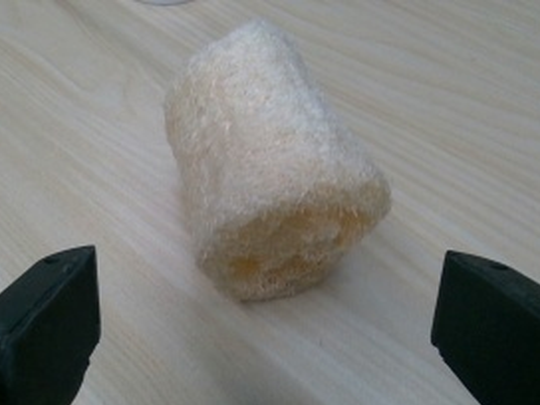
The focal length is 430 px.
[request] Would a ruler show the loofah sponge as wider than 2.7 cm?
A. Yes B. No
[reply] A. Yes
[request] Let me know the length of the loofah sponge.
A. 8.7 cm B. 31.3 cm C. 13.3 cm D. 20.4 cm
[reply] A. 8.7 cm
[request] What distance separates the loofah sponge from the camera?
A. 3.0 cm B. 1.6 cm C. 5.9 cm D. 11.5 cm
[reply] D. 11.5 cm
